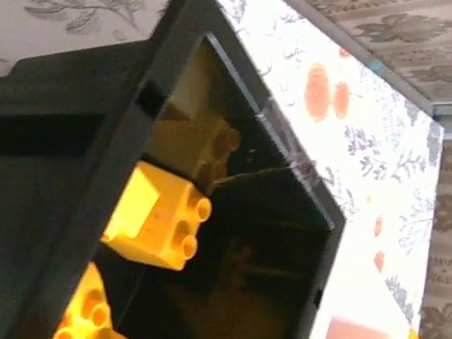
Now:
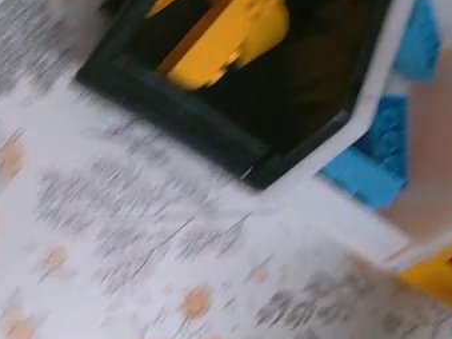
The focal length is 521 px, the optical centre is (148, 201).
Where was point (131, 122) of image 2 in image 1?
out of view
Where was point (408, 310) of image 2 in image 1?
out of view
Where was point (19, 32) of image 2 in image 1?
out of view
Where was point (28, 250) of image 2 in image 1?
out of view
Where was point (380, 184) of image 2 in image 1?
out of view
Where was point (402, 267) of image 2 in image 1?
out of view
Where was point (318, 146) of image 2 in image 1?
out of view
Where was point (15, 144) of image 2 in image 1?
out of view
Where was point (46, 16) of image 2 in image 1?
out of view
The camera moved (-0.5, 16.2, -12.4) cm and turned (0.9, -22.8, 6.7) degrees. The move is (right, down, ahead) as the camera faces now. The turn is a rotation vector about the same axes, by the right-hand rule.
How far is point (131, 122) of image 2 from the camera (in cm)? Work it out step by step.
Same point in image 1: out of view, so can't triangulate
Estimated depth ≈ 28.8 cm
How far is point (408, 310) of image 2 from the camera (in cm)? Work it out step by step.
Same point in image 1: out of view, so can't triangulate
Estimated depth ≈ 38.7 cm
